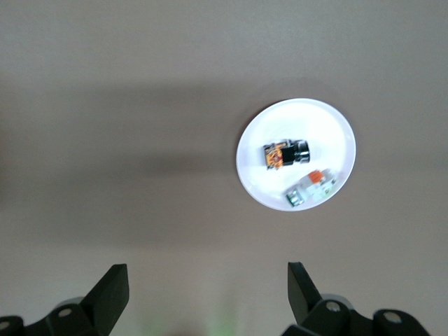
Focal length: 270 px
The true width of the white plate is 0.186 m.
